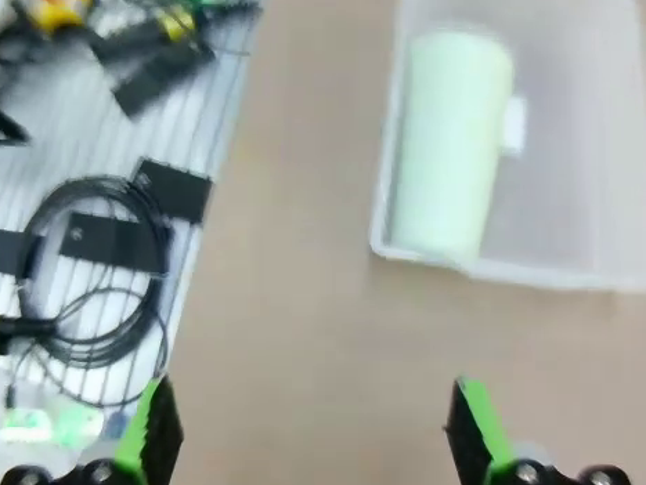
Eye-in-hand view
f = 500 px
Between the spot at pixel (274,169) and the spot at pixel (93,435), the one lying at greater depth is the spot at pixel (93,435).
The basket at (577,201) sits 16.1 inches from the camera.
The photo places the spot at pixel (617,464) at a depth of 13.3 inches.
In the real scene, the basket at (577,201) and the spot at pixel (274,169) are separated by 10.7 inches, point to point.
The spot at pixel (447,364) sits 14.9 inches from the camera.
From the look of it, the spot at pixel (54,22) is 26.0 inches from the camera.
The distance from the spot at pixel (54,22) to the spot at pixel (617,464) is 35.8 inches.
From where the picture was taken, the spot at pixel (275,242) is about 16.5 inches away.
